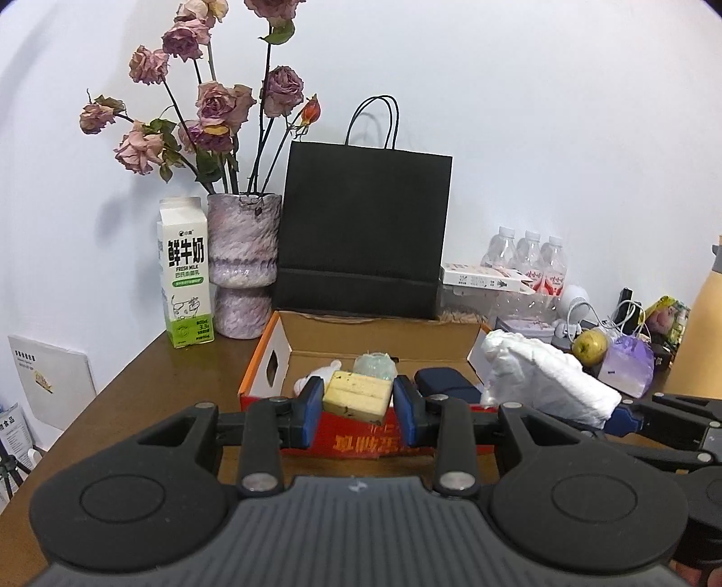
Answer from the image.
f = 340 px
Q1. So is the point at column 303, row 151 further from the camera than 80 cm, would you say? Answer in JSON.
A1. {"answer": false}

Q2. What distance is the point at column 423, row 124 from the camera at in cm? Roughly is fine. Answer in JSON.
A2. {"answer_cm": 56}

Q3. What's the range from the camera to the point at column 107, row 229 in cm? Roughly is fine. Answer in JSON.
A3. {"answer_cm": 58}

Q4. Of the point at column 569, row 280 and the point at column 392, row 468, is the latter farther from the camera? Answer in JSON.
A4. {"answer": false}

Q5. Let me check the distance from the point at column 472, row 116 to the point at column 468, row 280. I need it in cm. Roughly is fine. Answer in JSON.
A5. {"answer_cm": 33}

